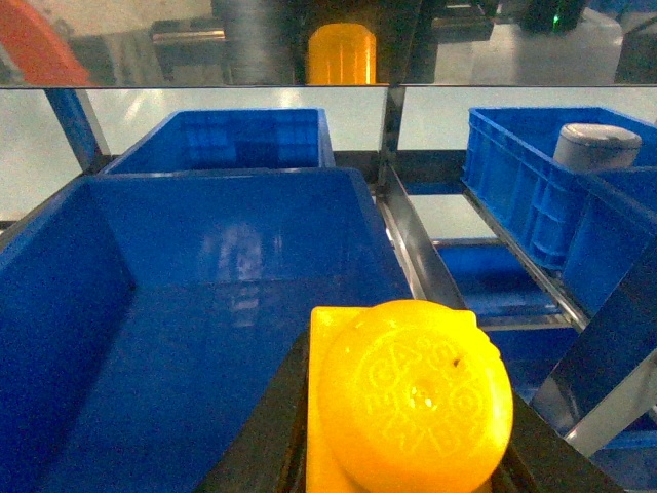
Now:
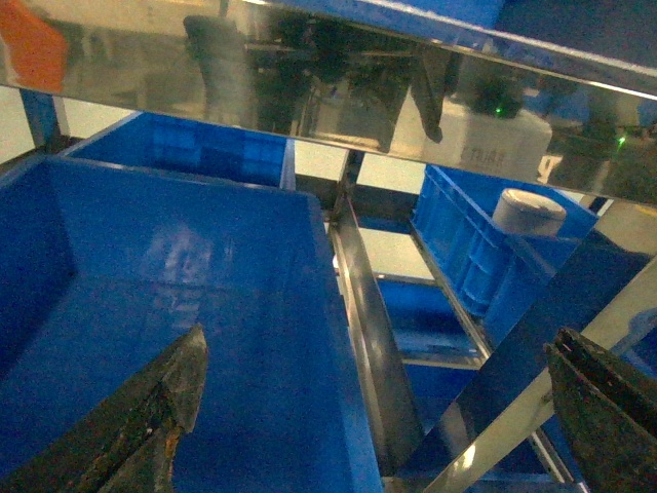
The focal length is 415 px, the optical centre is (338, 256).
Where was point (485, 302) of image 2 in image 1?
[559, 253]
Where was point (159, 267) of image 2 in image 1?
[213, 269]
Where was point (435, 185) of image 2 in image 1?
[483, 135]
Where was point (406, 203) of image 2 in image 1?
[453, 162]
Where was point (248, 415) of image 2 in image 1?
hidden
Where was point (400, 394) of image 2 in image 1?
hidden
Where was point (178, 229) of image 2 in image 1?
[225, 227]
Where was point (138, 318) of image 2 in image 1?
[201, 323]
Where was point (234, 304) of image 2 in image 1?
[293, 295]
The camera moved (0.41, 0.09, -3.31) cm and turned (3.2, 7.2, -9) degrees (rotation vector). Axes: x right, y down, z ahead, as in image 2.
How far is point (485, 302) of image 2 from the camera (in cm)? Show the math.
Match in image 1: (559, 253)
Lens distortion: small
With the camera's turn undone = (559, 253) rotated by (-3.2, -7.2, 9) degrees = (493, 305)
Shift in x = 493 - 485 = 8 px, too small to triangulate
Depth ≈ 70.7 cm
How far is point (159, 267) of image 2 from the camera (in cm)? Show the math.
Match in image 1: (213, 269)
Lens distortion: small
With the camera's turn undone = (213, 269) rotated by (-3.2, -7.2, 9) degrees = (151, 268)
Shift in x = 151 - 159 = -8 px, too small to triangulate
Depth ≈ 59.7 cm
